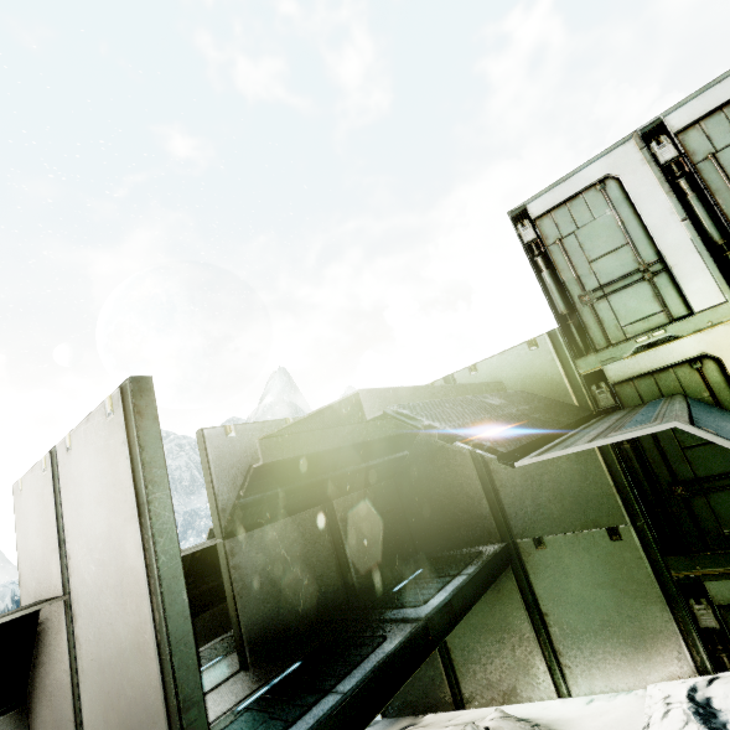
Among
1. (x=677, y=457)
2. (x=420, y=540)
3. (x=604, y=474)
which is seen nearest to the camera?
(x=677, y=457)

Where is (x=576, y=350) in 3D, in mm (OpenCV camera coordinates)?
(2954, -201, 5457)

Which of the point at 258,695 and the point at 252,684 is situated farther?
the point at 252,684

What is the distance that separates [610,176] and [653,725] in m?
6.45

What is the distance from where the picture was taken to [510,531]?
5.96 metres

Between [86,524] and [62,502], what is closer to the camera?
[86,524]

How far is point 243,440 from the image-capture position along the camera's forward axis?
5.33 m

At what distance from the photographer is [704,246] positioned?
457 centimetres

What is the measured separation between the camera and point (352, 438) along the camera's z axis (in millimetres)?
5339

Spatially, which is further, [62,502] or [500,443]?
[62,502]

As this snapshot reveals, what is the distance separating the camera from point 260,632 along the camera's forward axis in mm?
4543

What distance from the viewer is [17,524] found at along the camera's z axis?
4669 millimetres

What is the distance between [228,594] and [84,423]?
2.55 meters

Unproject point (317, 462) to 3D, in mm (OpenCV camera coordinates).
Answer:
(-603, 1269, 5140)

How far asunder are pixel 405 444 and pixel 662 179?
202 inches

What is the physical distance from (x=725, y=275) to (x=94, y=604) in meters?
7.02

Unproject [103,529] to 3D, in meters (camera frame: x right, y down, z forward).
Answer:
(-1.97, 1.25, 3.04)

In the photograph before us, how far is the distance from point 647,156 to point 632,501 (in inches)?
172

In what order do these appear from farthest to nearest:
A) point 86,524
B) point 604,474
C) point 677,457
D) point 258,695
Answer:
point 604,474 → point 677,457 → point 258,695 → point 86,524

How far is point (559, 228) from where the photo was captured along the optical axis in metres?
5.60

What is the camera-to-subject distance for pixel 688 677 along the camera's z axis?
182 inches

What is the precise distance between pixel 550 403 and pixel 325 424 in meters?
2.94

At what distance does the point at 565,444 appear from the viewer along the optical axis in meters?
2.68
